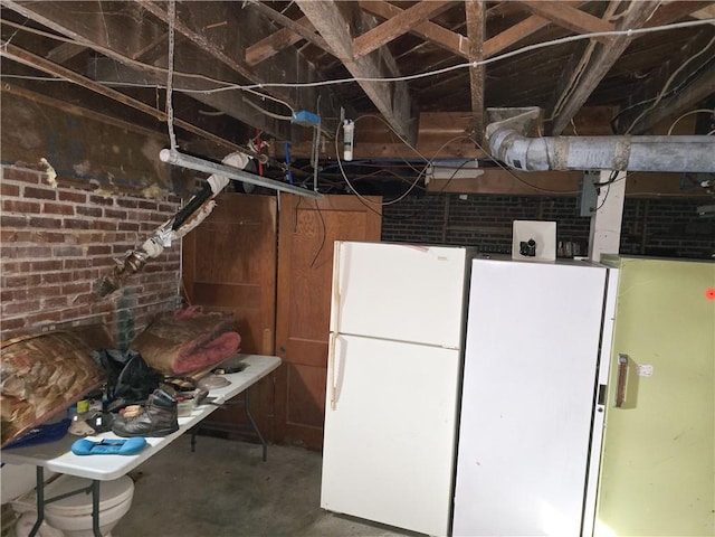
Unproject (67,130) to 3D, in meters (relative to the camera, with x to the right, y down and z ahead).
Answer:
(-1.61, -0.77, 2.36)

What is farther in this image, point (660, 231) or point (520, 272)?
point (660, 231)

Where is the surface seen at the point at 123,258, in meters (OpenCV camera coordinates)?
(-1.58, -0.06, 2.86)

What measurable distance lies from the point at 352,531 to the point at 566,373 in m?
1.62

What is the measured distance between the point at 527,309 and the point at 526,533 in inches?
50.0

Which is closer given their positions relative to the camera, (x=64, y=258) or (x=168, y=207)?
(x=64, y=258)

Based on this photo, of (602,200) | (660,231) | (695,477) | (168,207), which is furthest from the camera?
(660,231)

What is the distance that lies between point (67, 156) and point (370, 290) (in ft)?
6.15

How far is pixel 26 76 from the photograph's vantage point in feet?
6.53

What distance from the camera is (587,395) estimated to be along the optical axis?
7.52 feet

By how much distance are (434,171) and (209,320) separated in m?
2.18

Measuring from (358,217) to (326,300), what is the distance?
28.1 inches

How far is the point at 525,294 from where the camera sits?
2340mm

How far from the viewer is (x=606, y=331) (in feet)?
7.39

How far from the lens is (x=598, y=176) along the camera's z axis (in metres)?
2.77

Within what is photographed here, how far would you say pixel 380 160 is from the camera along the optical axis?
340 cm

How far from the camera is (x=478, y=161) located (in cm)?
342

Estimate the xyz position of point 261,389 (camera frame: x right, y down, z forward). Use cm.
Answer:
(-81, 103, 360)

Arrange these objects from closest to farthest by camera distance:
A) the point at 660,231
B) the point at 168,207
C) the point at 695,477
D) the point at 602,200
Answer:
the point at 695,477 → the point at 602,200 → the point at 168,207 → the point at 660,231

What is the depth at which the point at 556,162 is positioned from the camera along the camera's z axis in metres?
2.05

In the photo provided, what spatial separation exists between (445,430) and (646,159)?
1.74m

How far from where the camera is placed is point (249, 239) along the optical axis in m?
3.55
